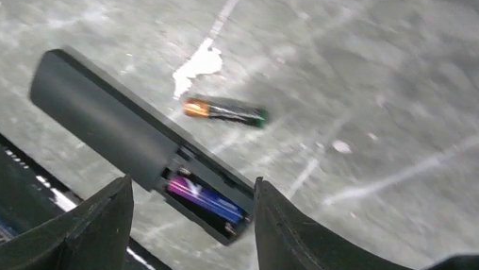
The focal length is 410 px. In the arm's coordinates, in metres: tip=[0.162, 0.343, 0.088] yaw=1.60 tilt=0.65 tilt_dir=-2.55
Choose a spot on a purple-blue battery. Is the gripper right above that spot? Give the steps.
Purple-blue battery: pixel (201, 195)
Going straight down, the gripper lands at: (251, 127)
Gap right in the picture ≈ -0.024 m
Gap up in the picture ≈ -0.039 m
Picture right, in the arm's axes = (cos(yaw), sin(yaw)) = (cos(1.60), sin(1.60)) = (-0.029, 1.000)
Picture up, in the arm's axes = (-sin(yaw), cos(yaw)) = (-1.000, -0.029)
Move = gap right × picture right + gap up × picture up = -0.024 × (-0.029, 1.000) + (-0.039) × (-1.000, -0.029) = (0.040, -0.023) m
New position = tip + move = (0.162, 0.343) + (0.040, -0.023) = (0.202, 0.320) m
Length of the move = √(0.040² + (-0.023)²) = 0.046 m
Lined up (within 0.02 m)? 0.046 ≥ 0.02, so no
